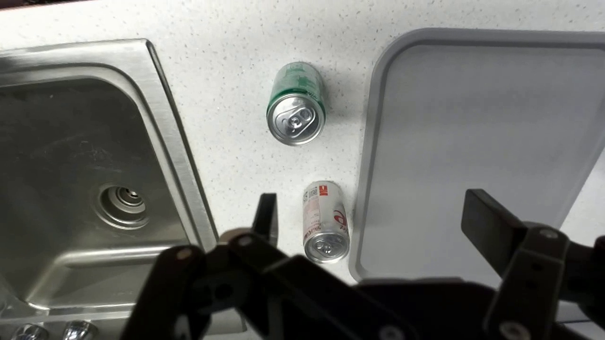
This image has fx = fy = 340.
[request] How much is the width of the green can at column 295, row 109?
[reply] 0.050m.
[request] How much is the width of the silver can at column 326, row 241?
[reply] 0.054m.
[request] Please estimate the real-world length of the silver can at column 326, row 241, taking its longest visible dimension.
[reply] 0.110m.
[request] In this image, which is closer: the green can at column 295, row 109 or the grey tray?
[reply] The green can.
